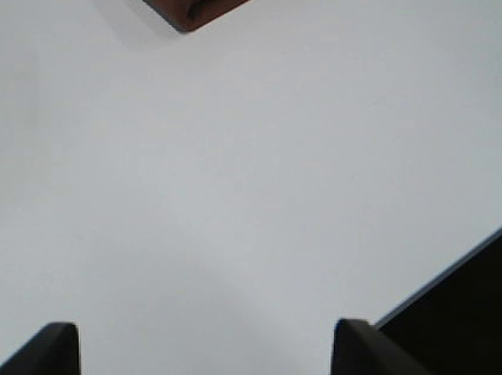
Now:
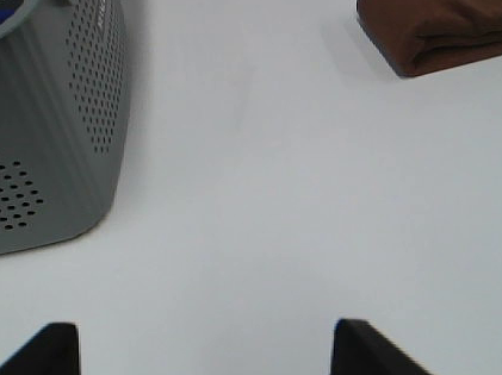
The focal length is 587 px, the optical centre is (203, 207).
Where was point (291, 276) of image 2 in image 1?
[131, 261]
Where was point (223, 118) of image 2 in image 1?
[17, 118]
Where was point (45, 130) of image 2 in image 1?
out of view
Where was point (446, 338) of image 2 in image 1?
[284, 273]
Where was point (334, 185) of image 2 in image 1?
[148, 157]
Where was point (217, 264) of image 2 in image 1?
[53, 273]
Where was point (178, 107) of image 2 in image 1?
out of view
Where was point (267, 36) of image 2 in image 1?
[39, 19]
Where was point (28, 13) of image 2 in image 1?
out of view
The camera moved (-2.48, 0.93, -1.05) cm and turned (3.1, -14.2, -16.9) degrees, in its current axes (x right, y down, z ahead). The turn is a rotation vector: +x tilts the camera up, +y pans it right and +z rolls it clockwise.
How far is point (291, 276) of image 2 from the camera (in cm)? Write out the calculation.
In image 1: (131, 261)
Lens distortion: small
Without the rotation = (131, 261) rotated by (-3.1, 14.2, 16.9) degrees = (258, 291)
Disparity in x = 258 − 291 = -33 px
Pixels from centre = 258 − 203 = 55 px
Depth = (focal length × move right − pixels from centre × move ahead) ÷ disparity = (587 × (-2.48) − 55 × (-1.05)) ÷ (-33) = (-1455.76 − (-57.75)) ÷ (-33) = -1398.01 ÷ (-33) = 42.4 cm
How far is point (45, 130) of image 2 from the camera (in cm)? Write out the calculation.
In image 1: out of view, so can't triangulate
Depth by eye ≈ 36.8 cm
